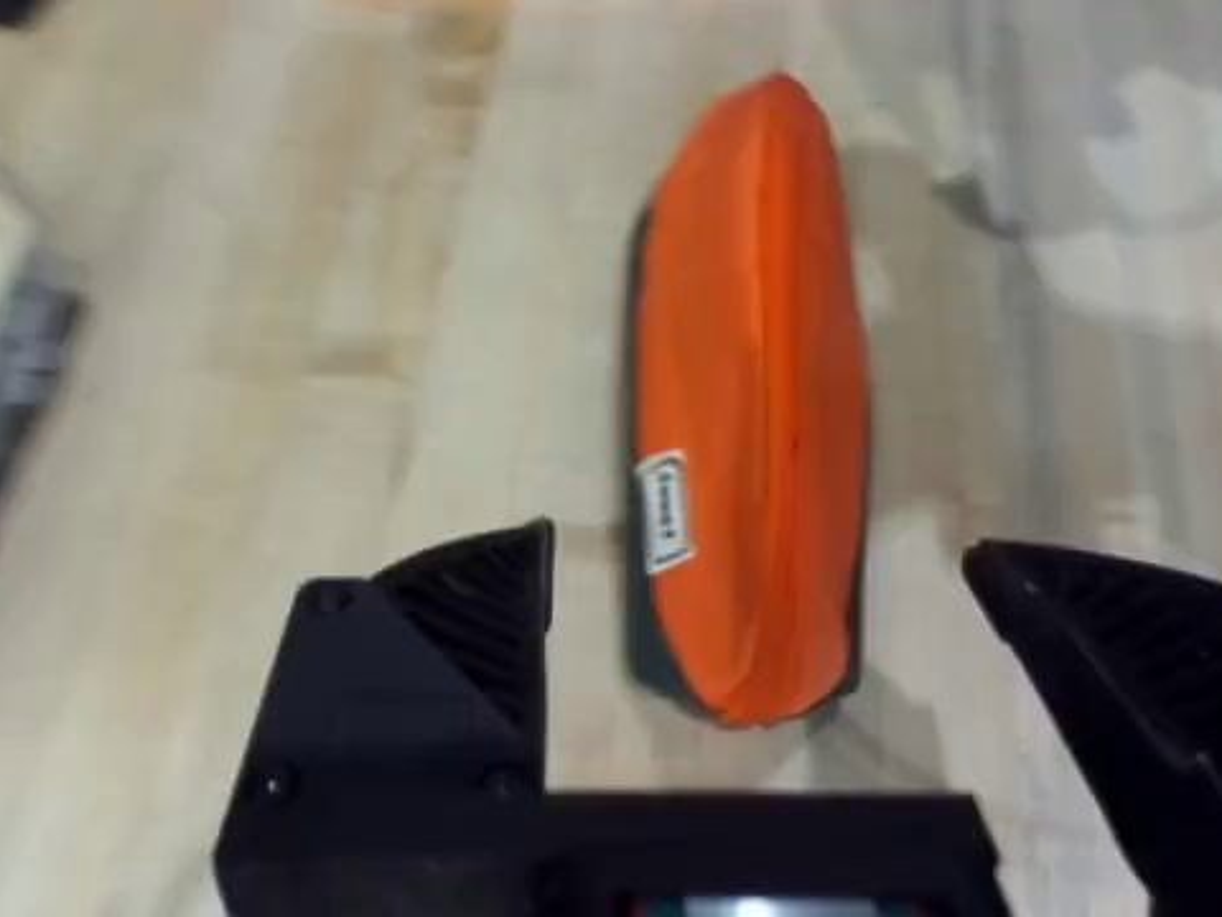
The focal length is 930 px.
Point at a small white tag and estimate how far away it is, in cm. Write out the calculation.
Location: (665, 513)
Opposite edges: (659, 455), (669, 569)
Span in the image = √((669 - 659)² + (569 - 455)²) = 114 px
Physical span ≈ 3.6 cm
Depth = focal length × physical span / span in the image = 930 × 3.6 / 114 = 29.4 cm
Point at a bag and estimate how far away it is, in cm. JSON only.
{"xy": [757, 411], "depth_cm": 25.8}
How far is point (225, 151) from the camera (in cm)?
39.2
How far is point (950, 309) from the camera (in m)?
0.37
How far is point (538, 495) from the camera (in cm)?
33.9
